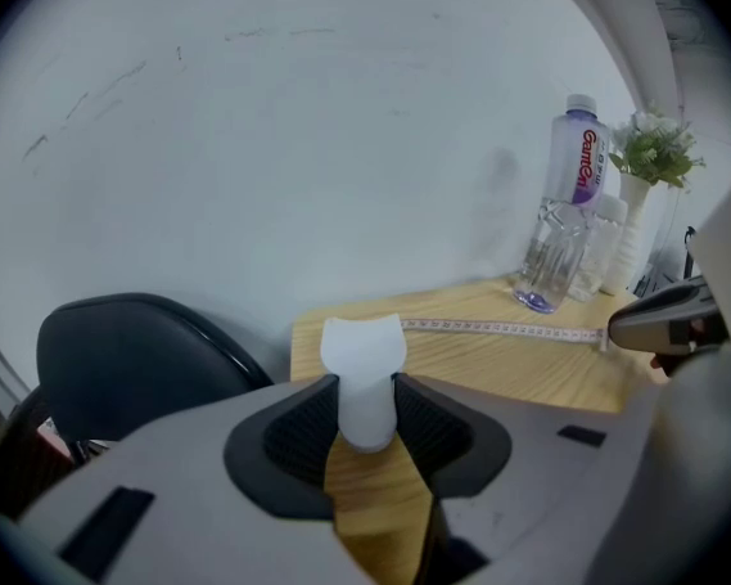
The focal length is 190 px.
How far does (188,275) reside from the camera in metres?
0.139

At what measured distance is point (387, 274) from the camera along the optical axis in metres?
0.194

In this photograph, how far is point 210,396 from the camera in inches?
4.42

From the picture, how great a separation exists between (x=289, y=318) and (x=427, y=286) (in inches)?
6.03

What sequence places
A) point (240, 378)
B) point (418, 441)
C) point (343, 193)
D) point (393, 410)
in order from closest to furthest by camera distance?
1. point (418, 441)
2. point (393, 410)
3. point (240, 378)
4. point (343, 193)

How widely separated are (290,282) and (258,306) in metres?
0.043

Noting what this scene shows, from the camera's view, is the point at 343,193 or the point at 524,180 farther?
the point at 524,180

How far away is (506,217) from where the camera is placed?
0.653 ft

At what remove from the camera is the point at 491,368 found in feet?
0.413

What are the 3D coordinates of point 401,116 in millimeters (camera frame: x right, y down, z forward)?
(30, -142, 122)

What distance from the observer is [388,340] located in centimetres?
11.8

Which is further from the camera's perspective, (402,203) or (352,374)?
(402,203)

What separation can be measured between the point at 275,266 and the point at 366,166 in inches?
4.53

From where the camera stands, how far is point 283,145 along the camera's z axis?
0.114 meters

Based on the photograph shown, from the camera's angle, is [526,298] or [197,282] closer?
[197,282]

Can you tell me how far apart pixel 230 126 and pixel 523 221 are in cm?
33.3

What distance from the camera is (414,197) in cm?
16.1

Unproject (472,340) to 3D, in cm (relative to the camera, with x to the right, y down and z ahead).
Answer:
(8.9, 4.0, 15.0)

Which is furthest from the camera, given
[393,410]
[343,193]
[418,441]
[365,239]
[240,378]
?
[365,239]

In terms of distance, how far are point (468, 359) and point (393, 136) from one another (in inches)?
7.27

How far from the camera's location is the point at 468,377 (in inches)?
4.76

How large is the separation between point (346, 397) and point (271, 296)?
12.1 cm

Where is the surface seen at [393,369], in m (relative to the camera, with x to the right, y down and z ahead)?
(0.016, 0.044, 0.107)
